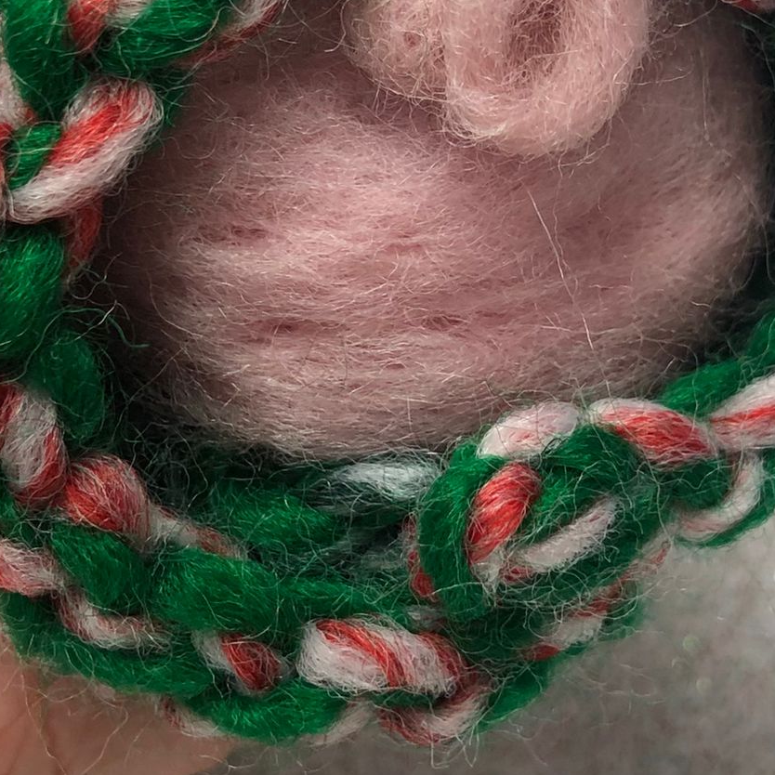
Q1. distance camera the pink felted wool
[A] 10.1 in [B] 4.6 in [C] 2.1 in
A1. [B] 4.6 in

